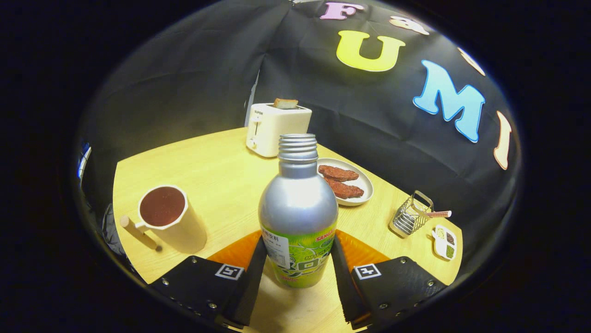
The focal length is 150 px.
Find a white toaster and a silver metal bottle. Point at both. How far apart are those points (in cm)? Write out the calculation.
White toaster: pixel (272, 127), depth ≈ 40.9 cm
Silver metal bottle: pixel (298, 208), depth ≈ 9.2 cm
Difference across the image ≈ 19.0 cm
Depth difference = 40.9 - 9.2 = 31.7 cm
Distance = sqrt(difference across the image^2 + depth difference^2) = sqrt(19.0^2 + 31.7^2) = 37.0 cm
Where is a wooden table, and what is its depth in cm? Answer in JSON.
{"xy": [216, 162], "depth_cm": 41.3}
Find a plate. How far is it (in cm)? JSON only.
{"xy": [362, 183], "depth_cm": 41.3}
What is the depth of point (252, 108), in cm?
40.7
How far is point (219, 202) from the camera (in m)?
0.294
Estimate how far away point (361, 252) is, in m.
0.094
